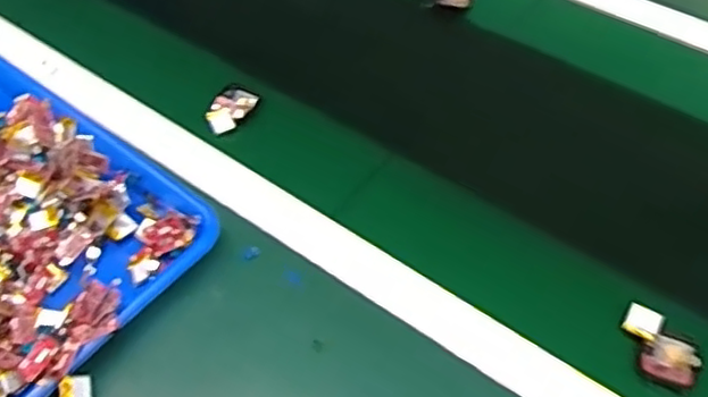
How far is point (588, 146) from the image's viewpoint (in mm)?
1380

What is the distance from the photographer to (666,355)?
1.757ft

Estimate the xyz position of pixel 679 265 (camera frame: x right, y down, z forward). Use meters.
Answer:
(0.545, 0.114, 1.324)

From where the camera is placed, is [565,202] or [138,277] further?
[565,202]

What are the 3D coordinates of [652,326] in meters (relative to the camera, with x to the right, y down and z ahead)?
(0.204, 0.088, 0.538)

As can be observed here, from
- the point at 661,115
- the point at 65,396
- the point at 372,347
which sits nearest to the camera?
the point at 65,396

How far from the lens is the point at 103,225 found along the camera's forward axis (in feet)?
1.782

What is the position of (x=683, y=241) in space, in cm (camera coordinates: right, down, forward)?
(55.2, 7.2, 132.2)

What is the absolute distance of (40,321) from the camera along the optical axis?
0.486 meters

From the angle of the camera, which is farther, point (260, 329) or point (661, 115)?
point (661, 115)

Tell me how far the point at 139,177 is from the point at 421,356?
26.0cm

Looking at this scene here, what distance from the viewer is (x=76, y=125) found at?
1.944 ft

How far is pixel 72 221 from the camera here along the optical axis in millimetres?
530

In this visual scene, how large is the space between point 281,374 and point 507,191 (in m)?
1.035

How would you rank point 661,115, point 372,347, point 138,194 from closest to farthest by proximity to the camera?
point 372,347, point 138,194, point 661,115

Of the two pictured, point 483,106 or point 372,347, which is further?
point 483,106

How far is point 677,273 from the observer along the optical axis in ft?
4.347

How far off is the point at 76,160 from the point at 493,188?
3.432 ft

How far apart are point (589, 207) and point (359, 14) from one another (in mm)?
555

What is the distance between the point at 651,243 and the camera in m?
1.350

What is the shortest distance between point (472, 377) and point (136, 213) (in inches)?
10.99

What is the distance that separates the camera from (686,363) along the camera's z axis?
53.3cm

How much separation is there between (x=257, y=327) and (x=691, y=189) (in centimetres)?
102.6
